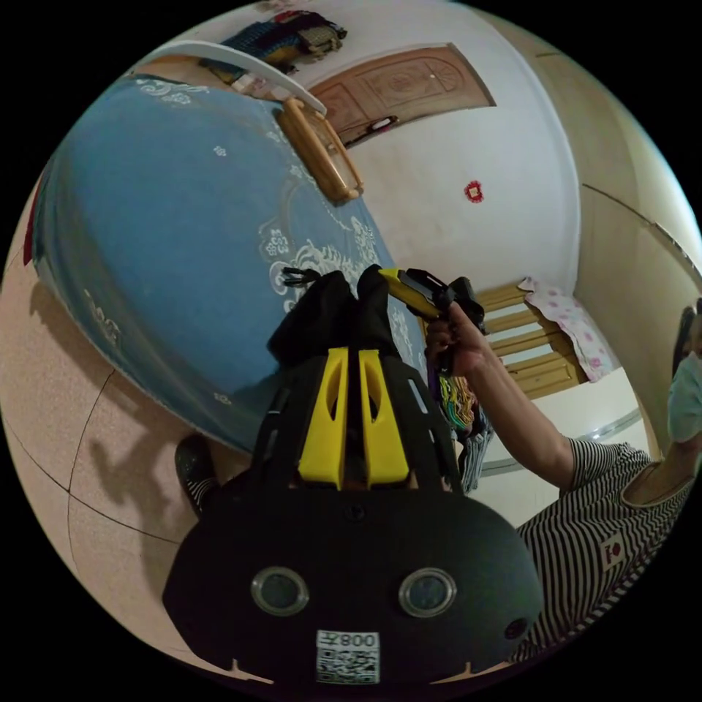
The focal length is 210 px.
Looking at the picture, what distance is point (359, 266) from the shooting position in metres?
0.698

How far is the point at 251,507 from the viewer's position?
4.7 cm

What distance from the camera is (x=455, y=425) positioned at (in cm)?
161.0

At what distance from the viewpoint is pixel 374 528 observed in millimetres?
44

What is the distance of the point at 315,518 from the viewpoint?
0.046m

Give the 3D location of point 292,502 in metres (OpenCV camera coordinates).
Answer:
(-0.018, 0.042, 0.049)

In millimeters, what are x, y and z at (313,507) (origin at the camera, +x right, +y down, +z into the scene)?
(-12, 42, 49)

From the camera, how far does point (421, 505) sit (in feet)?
0.157

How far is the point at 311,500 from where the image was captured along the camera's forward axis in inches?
1.98

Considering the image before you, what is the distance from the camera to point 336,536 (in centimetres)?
4.2

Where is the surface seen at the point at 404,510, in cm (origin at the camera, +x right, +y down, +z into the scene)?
(1.4, 4.2, 4.7)

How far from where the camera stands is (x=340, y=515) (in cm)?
4.7
